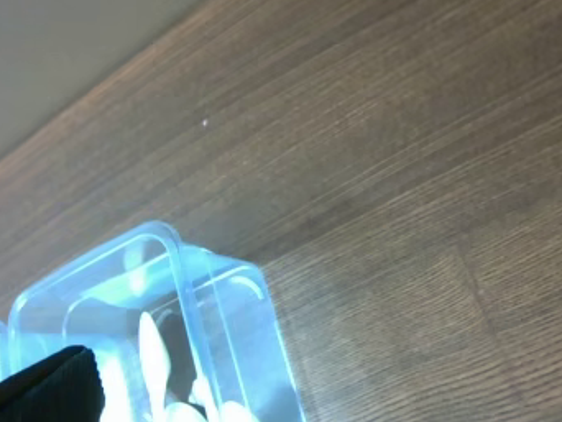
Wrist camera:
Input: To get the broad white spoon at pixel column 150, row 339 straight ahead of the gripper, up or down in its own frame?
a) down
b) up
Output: a
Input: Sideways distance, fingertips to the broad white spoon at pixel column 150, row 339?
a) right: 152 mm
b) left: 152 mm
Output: b
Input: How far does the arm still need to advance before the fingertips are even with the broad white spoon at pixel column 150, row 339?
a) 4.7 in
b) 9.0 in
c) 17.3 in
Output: b
